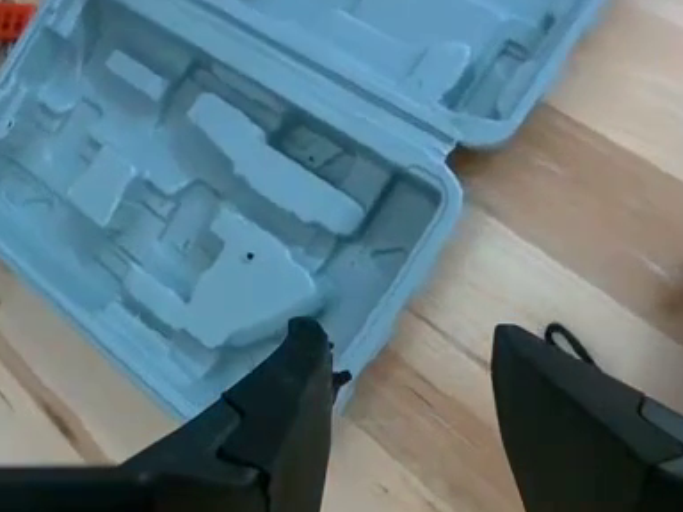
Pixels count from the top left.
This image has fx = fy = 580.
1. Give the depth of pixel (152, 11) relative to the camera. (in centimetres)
Approximately 23.2cm.
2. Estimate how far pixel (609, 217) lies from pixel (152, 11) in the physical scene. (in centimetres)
Approximately 18.9cm.
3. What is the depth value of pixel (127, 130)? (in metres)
Approximately 0.247m.
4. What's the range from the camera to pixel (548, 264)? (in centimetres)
Approximately 19.1cm.
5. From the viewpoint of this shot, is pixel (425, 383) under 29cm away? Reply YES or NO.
YES.
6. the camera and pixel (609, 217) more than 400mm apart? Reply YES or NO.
NO.
